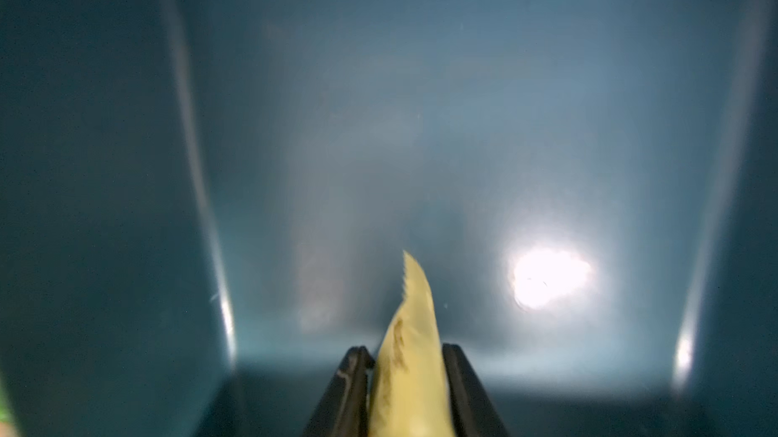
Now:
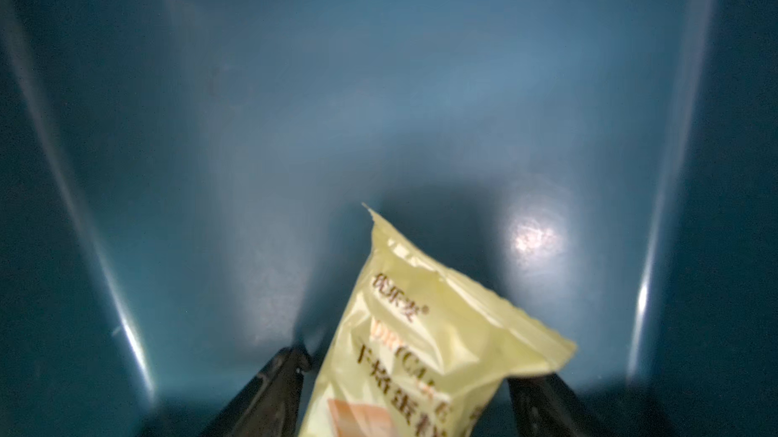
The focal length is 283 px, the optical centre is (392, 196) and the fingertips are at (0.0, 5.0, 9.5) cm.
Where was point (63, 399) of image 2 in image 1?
[180, 343]
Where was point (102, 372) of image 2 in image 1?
[203, 328]
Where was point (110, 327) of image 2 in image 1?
[210, 293]
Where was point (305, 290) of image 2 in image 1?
[353, 282]
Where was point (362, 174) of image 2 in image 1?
[414, 185]
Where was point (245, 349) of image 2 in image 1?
[301, 326]
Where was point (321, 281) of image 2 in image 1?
[371, 275]
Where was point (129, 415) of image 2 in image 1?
[215, 369]
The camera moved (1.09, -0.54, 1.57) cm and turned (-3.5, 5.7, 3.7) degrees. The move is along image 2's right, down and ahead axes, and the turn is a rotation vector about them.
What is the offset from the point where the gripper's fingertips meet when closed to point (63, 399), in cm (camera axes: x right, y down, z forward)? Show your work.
Match in image 1: (180, 343)
Lens distortion: small
With the camera's turn undone = (180, 343) rotated by (3.5, -5.7, -3.7) degrees = (151, 347)
Shift in x = 151 - 63 = 88 px
Pixels from centre = 151 - 392 = -241 px
Depth = (focal length × move right - pixels from centre × move ahead) / shift = (283 × 1.09 - (-241) × 1.57) / 88 = (308.47 - (-378.37)) / 88 = 686.84 / 88 = 7.8 cm
Right of the camera ≈ -9.2 cm
Down from the camera ≈ 5.3 cm
Offset = (right, down, depth) - fingertips = (-9.2, 5.3, 7.8) - (0.0, 5.0, 9.5) = (-9.2, 0.3, -1.7) cm
Between the fingers? no
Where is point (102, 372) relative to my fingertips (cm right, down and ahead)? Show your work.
Match in image 1: (203, 328)
Lens distortion: small
With the camera's turn undone = (203, 328) rotated by (3.5, -5.7, -3.7) degrees = (175, 329)
Shift in x = 175 - 102 = 73 px
Pixels from centre = 175 - 392 = -217 px
Depth = (focal length × move right - pixels from centre × move ahead) / shift = (283 × 1.09 - (-217) × 1.57) / 73 = (308.47 - (-340.69)) / 73 = 649.16 / 73 = 8.9 cm
Right of the camera ≈ -9.2 cm
Down from the camera ≈ 5.2 cm
Offset = (right, down, depth) - fingertips = (-9.2, 5.2, 8.9) - (0.0, 5.0, 9.5) = (-9.2, 0.2, -0.6) cm
Between the fingers? no
